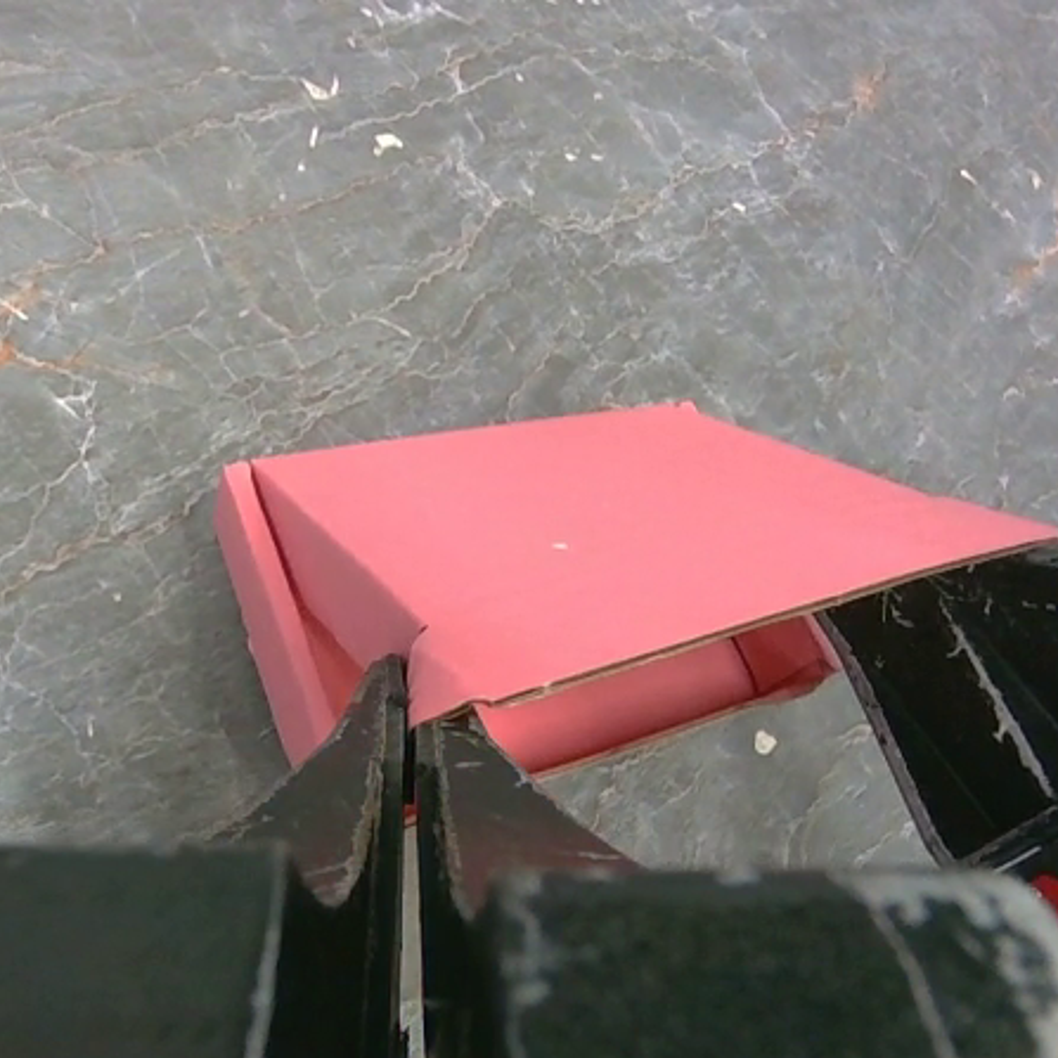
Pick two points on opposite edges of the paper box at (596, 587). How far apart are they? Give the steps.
Actual size ≈ 15.2 cm
Edges: (250, 634), (1053, 527)
Apparent size = √((1053 - 250)² + (634 - 527)²) = 810 px
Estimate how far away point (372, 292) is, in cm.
25.3
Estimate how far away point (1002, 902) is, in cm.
3.4
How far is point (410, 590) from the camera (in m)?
0.144
